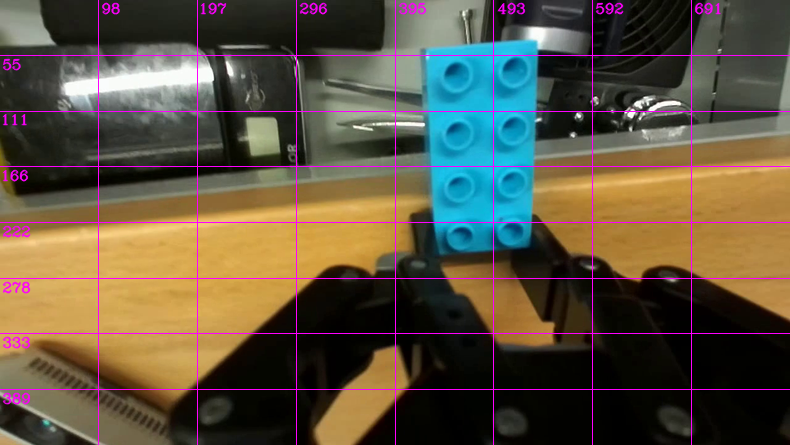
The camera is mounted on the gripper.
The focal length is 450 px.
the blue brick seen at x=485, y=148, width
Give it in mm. 34
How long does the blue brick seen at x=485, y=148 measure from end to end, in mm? 65
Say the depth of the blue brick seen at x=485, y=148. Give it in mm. 143
